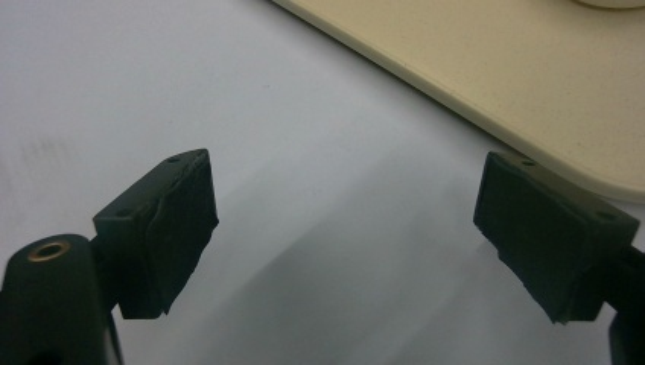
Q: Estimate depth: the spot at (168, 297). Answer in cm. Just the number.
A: 7.3
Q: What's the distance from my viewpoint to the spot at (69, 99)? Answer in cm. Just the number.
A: 18.6
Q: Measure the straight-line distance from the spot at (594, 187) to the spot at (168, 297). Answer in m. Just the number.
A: 0.131
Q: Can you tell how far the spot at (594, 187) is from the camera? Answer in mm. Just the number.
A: 108
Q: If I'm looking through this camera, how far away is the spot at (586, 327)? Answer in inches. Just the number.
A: 3.7
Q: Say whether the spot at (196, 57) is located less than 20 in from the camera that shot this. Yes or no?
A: Yes.
